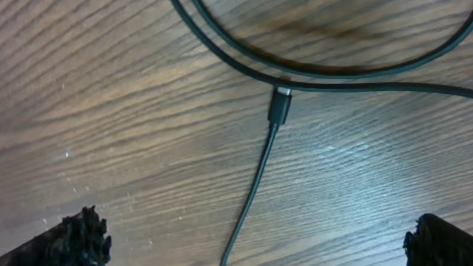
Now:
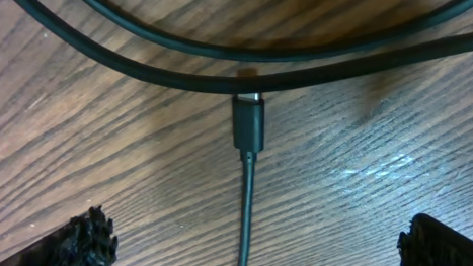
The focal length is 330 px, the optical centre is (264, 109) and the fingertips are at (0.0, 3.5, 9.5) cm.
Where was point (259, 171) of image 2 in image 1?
[277, 137]
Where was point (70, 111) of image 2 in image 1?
[168, 79]
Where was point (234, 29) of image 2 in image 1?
[284, 53]
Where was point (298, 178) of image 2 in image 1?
[298, 146]
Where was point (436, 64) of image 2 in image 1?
[389, 94]
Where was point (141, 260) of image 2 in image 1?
[180, 186]
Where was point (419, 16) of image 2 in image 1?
[385, 67]
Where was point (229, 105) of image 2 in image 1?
[270, 94]
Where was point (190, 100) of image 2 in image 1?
[248, 86]
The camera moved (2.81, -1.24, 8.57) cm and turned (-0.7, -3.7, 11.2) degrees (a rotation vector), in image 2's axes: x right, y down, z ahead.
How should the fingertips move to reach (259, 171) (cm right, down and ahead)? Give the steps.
Same point in image 1: (277, 137)
Lens distortion: small
With the camera's turn undone = (277, 137) rotated by (0.7, 3.7, -11.2) degrees = (303, 128)
Shift in x = 303 - 259 = 44 px
Pixels from centre = 303 - 264 = 39 px
Depth = (focal length × move right - pixels from centre × move ahead) / shift = (330 × 2.81 - 39 × 8.57) / 44 = (927.3 - 334.23) / 44 = 593.07 / 44 = 13.5 cm
Right of the camera = (x - centre x) × depth / focal length = (259 - 264) × 13.5 / 330 = -0.2 cm
Down from the camera = (y - centre y) × depth / focal length = (171 - 109) × 13.5 / 330 = 2.5 cm
From the fingertips = (right, down, depth) - fingertips = (-0.2, 2.5, 13.5) - (0.0, 3.5, 9.5) = (-0.2, -1.0, 4.0) cm
Between the fingers? no
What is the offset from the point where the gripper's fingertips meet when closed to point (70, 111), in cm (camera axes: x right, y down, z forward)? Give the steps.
Same point in image 1: (168, 79)
Lens distortion: small
With the camera's turn undone = (168, 79) rotated by (0.7, 3.7, -11.2) degrees = (186, 92)
Shift in x = 186 - 70 = 116 px
Pixels from centre = 186 - 264 = -78 px
Depth = (focal length × move right - pixels from centre × move ahead) / shift = (330 × 2.81 - (-78) × 8.57) / 116 = (927.3 - (-668.46)) / 116 = 1595.76 / 116 = 13.8 cm
Right of the camera = (x - centre x) × depth / focal length = (70 - 264) × 13.8 / 330 = -8.1 cm
Down from the camera = (y - centre y) × depth / focal length = (111 - 109) × 13.8 / 330 = 0.1 cm
From the fingertips = (right, down, depth) - fingertips = (-8.1, 0.1, 13.8) - (0.0, 3.5, 9.5) = (-8.1, -3.4, 4.3) cm
Between the fingers? no
